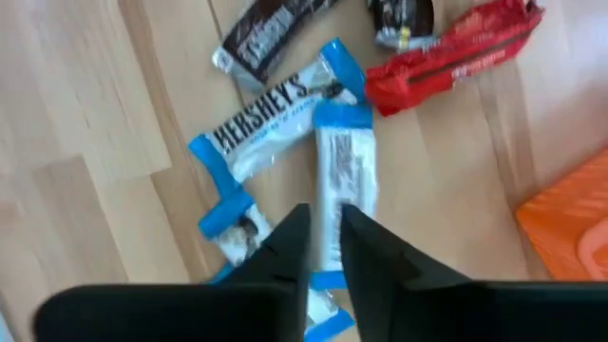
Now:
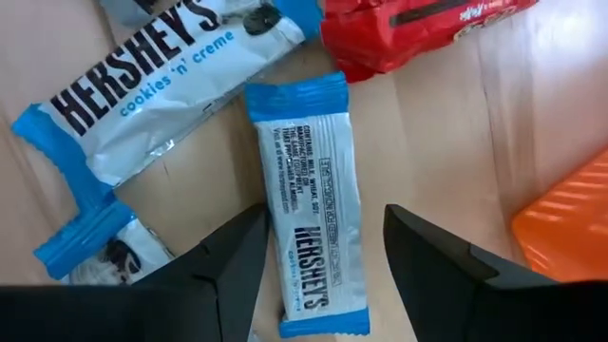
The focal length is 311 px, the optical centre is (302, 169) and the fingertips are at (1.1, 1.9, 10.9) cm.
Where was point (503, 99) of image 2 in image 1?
[502, 122]
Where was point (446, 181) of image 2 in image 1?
[461, 183]
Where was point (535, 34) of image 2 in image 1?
[521, 74]
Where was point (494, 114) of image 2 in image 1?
[495, 133]
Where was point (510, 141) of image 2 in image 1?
[510, 152]
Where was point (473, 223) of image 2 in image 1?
[484, 215]
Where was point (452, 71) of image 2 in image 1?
[459, 103]
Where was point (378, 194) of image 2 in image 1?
[410, 192]
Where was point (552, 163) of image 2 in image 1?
[547, 169]
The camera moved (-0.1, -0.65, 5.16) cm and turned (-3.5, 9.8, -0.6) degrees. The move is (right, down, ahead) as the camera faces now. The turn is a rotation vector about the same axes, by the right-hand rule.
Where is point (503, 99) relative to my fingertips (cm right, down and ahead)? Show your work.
Match in image 1: (502, 122)
Lens distortion: small
Corrected for the turn = (502, 122) rotated by (3.5, -9.8, 0.6) degrees = (436, 109)
Parallax in x = 436 − 503 = -67 px
Pixels from centre = 436 − 302 = 134 px
Depth = (focal length × move right − pixels from centre × move ahead) / parallax = (311 × (-0.1) − 134 × 5.16) / (-67) = (-31.1 − 691.44) / (-67) = -722.54 / (-67) = 10.8 cm
Right of the camera = (x − centre x) × depth / focal length = (503 − 302) × 10.8 / 311 = 7.0 cm
Down from the camera = (y − centre y) × depth / focal length = (99 − 169) × 10.8 / 311 = -2.4 cm
Offset = (right, down, depth) − fingertips = (7.0, -2.4, 10.8) − (1.1, 1.9, 10.9) = (5.9, -4.3, -0.1) cm
If I closed now, would that point be between the fingertips? no
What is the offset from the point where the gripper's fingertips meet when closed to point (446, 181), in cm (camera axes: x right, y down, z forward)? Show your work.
Match in image 1: (461, 183)
Lens distortion: small
Corrected for the turn = (461, 183) rotated by (3.5, -9.8, 0.6) degrees = (399, 165)
Parallax in x = 399 − 446 = -47 px
Pixels from centre = 399 − 302 = 97 px
Depth = (focal length × move right − pixels from centre × move ahead) / parallax = (311 × (-0.1) − 97 × 5.16) / (-47) = (-31.1 − 500.52) / (-47) = -531.62 / (-47) = 11.3 cm
Right of the camera = (x − centre x) × depth / focal length = (446 − 302) × 11.3 / 311 = 5.2 cm
Down from the camera = (y − centre y) × depth / focal length = (181 − 169) × 11.3 / 311 = 0.4 cm
Offset = (right, down, depth) − fingertips = (5.2, 0.4, 11.3) − (1.1, 1.9, 10.9) = (4.1, -1.5, 0.4) cm
If I closed now, would that point be between the fingertips? maybe
